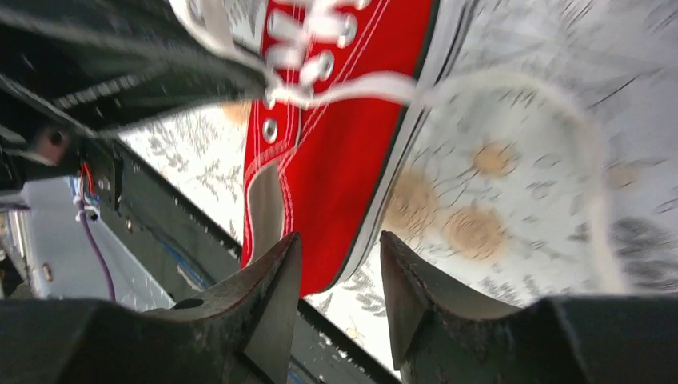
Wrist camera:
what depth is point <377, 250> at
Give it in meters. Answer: 0.211 m
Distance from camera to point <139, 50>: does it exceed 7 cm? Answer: yes
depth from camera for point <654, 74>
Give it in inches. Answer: 4.9 in
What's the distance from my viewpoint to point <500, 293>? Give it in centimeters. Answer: 17.3 cm
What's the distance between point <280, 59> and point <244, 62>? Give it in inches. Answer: 0.8 in
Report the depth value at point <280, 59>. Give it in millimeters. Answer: 150 mm
